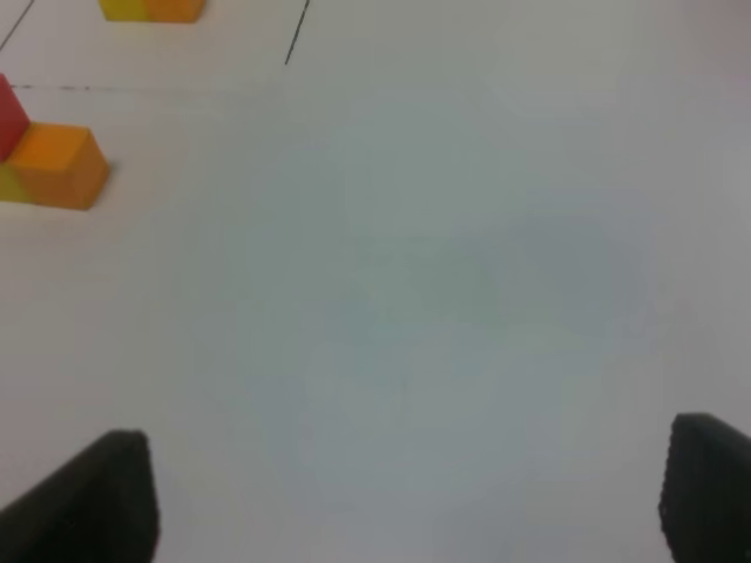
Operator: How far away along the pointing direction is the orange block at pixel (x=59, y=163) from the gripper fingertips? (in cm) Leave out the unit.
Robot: 36.1
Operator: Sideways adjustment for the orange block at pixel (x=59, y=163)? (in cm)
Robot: 20.7 to the left
